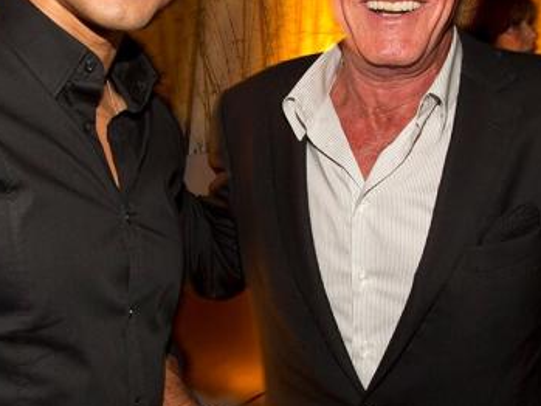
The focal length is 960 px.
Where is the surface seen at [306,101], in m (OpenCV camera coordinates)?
(0.06, -0.18, 1.69)

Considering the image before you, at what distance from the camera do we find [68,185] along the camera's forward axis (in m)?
1.25

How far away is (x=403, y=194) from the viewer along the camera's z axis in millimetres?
1583

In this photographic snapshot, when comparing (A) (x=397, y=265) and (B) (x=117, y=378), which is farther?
(A) (x=397, y=265)

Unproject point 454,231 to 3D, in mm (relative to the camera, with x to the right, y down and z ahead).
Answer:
(288, 45, 1510)

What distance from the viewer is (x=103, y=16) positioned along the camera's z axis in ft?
4.26

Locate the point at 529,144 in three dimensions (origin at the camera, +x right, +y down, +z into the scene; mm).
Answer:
(412, -92, 1545)

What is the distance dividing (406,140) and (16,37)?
659 millimetres

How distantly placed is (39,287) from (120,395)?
0.65 ft

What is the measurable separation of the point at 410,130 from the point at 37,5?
2.09 ft

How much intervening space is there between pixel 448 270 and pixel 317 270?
213 mm

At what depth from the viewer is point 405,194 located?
1583mm

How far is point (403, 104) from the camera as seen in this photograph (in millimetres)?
1687

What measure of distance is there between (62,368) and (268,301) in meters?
0.51

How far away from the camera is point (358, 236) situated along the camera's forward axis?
1.59 meters

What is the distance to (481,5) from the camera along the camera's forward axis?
11.9 feet

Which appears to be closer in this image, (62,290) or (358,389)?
(62,290)

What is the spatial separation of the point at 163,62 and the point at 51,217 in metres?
1.96

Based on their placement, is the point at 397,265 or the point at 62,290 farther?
the point at 397,265

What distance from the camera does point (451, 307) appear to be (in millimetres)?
1507

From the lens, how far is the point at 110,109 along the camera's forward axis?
4.86ft
